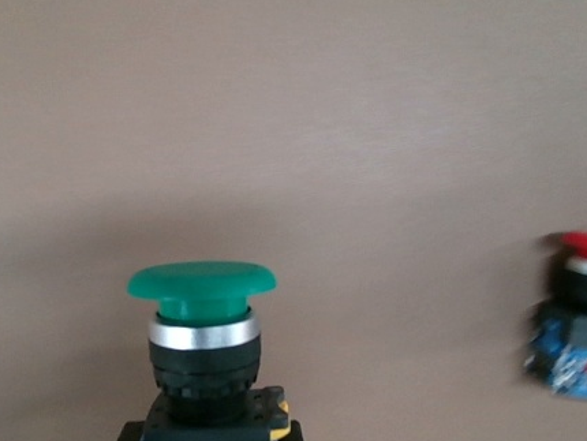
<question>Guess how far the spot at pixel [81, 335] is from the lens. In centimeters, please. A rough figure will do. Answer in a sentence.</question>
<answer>The distance from the camera to the spot at pixel [81, 335] is 26 centimeters.</answer>
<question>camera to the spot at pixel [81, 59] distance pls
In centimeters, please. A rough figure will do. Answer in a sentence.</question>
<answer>Looking through the camera, the spot at pixel [81, 59] is about 25 centimeters away.</answer>
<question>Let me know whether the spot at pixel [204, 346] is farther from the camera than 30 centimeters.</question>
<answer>no</answer>
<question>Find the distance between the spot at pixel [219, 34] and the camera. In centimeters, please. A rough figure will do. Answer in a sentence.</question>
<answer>The range from the camera to the spot at pixel [219, 34] is 25 centimeters.</answer>
